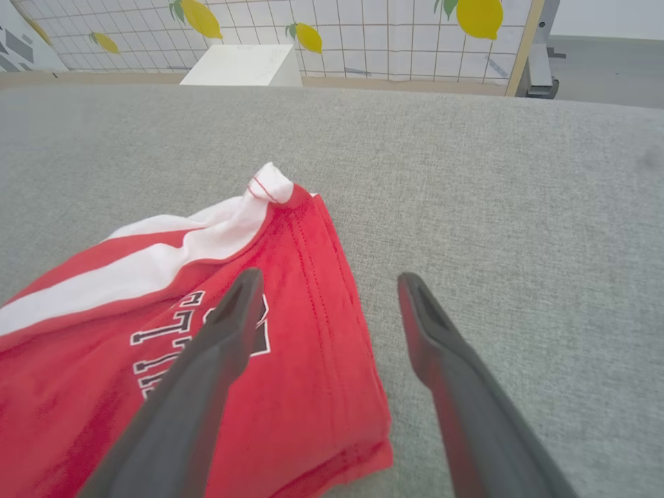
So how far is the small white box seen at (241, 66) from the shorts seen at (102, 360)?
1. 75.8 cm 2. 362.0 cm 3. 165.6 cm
1. 75.8 cm
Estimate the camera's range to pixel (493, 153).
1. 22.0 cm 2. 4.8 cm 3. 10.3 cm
1. 22.0 cm
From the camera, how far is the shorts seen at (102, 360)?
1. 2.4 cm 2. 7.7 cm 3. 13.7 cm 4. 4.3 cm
3. 13.7 cm
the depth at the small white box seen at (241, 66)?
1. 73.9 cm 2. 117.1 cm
1. 73.9 cm
